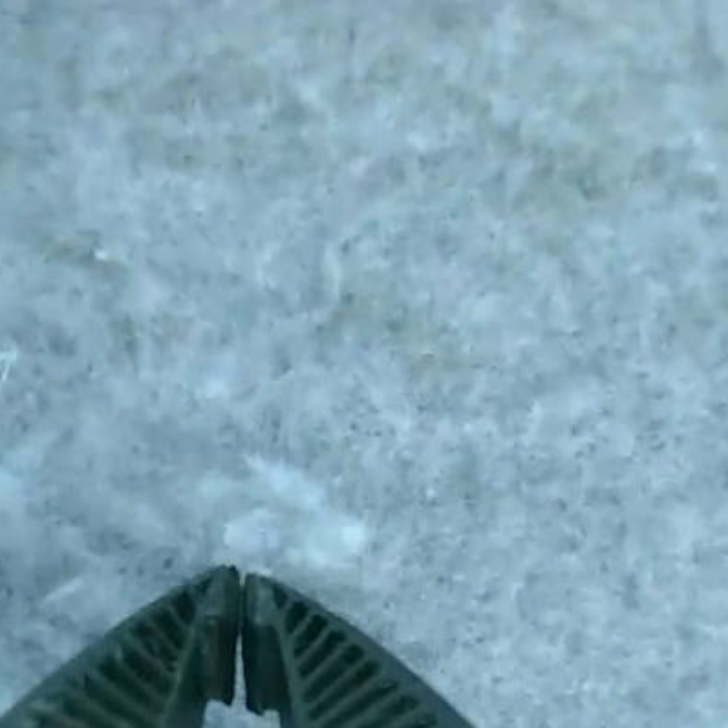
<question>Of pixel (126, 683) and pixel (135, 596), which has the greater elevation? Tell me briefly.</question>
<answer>It's pixel (126, 683).</answer>
